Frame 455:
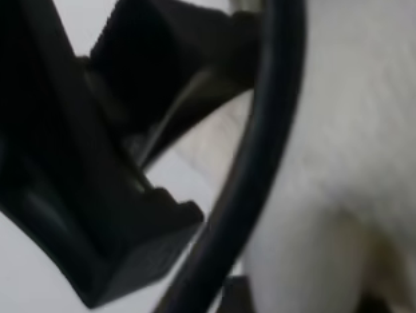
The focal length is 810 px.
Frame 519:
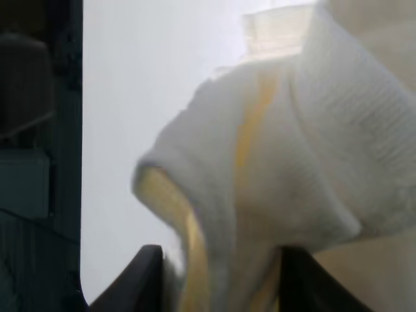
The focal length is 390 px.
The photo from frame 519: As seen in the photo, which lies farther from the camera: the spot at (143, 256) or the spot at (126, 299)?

The spot at (143, 256)

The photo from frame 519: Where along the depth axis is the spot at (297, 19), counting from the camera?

17.6 cm

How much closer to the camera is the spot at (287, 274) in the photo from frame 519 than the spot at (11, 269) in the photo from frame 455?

26.8 cm

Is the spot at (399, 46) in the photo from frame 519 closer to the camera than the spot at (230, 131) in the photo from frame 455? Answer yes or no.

Yes

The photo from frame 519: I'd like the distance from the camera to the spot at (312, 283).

9.2 cm

